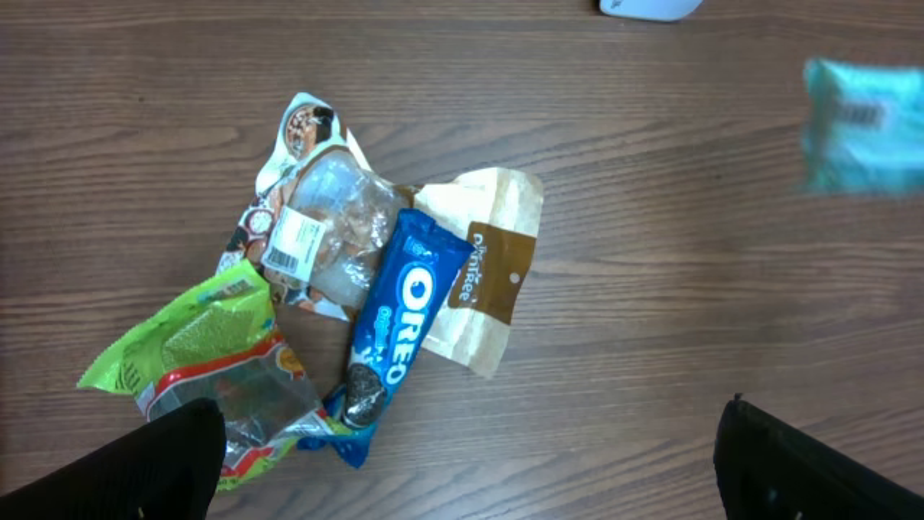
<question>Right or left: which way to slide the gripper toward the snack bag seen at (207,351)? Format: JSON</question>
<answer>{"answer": "left"}</answer>
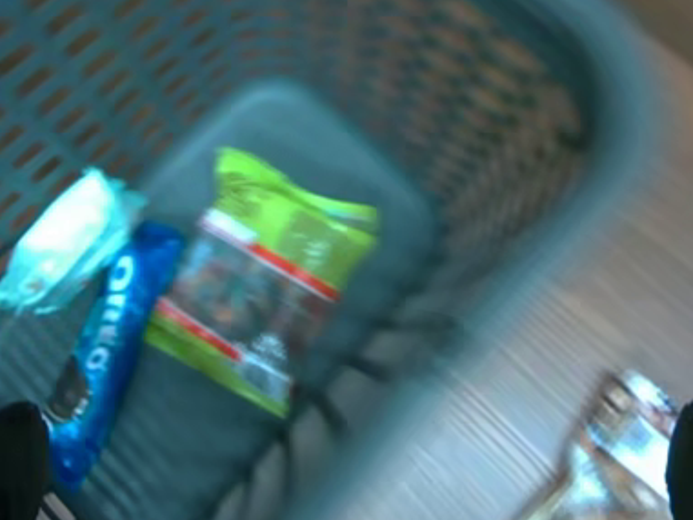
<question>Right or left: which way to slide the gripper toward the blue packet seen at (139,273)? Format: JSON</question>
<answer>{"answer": "left"}</answer>
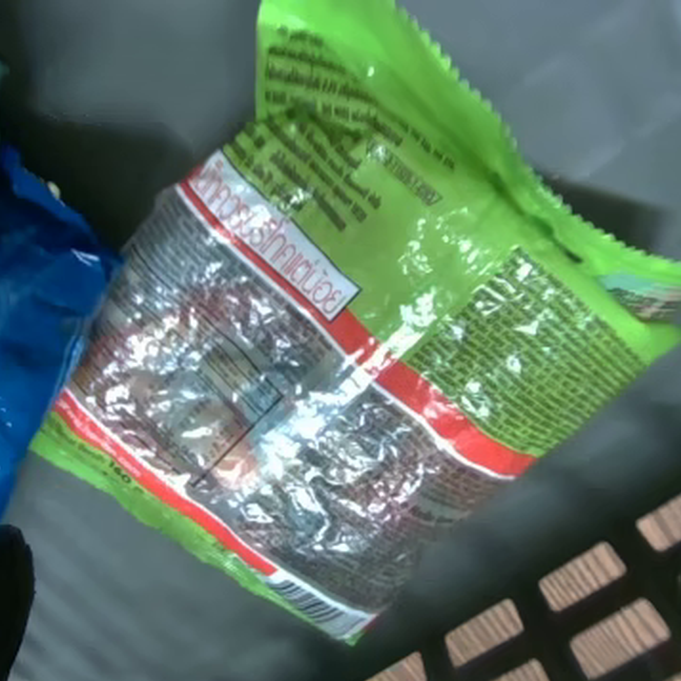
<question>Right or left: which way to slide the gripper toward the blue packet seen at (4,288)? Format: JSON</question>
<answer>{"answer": "left"}</answer>
